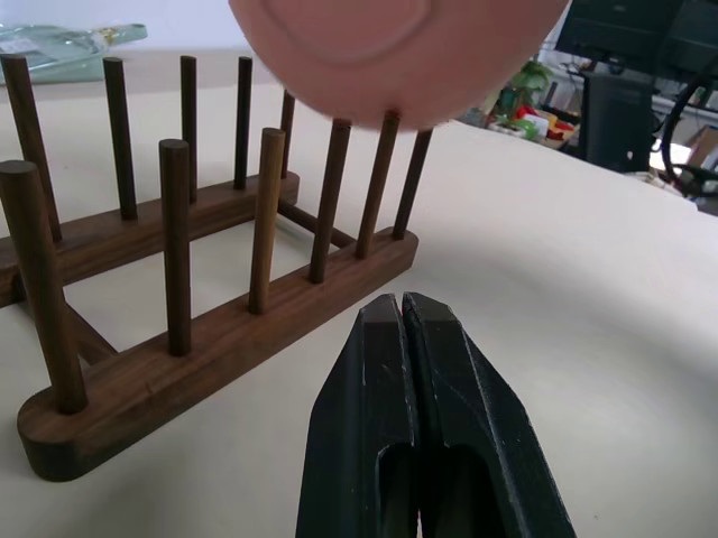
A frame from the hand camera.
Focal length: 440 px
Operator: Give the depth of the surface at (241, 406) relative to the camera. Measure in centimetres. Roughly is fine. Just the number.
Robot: 17
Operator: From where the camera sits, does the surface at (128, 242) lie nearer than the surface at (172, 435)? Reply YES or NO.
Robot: NO.
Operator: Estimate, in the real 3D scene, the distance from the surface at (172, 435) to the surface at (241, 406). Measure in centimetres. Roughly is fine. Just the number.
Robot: 3
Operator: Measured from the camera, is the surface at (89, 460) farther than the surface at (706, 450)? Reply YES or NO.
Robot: NO.
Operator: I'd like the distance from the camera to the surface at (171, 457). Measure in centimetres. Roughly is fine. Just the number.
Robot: 15
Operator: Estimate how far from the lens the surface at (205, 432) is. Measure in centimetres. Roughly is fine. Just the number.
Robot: 16
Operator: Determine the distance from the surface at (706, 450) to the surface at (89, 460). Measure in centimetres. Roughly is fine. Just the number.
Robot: 25
